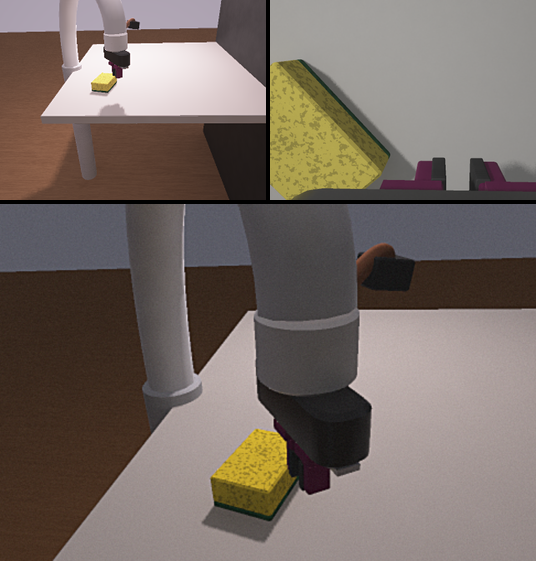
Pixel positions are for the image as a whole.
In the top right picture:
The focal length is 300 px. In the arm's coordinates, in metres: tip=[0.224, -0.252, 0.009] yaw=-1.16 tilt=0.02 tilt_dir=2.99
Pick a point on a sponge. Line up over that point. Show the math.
Sponge: at (311, 135)
Spot straight below the gripper: (452, 133)
Offset right in the image ~ -0.094 m
Offset up in the image ~ 0.008 m
Image right, in the arm's axes = (cos(yaw), sin(yaw)) = (cos(-1.16), sin(-1.16)) = (0.399, -0.917)
Image up, in the arm's axes = (-sin(yaw), cos(yaw)) = (0.917, 0.399)
Move = offset right * image right + offset up * image up = -0.094 * (0.399, -0.917) + 0.008 * (0.917, 0.399) = (-0.030, 0.089) m
Target = tip + move = (0.224, -0.252) + (-0.030, 0.089) = (0.194, -0.163) m
Length of the move = sqrt((-0.030)**2 + 0.089**2) = 0.094 m
Lined up already (within 0.02 m)? 0.094 >= 0.02, so no
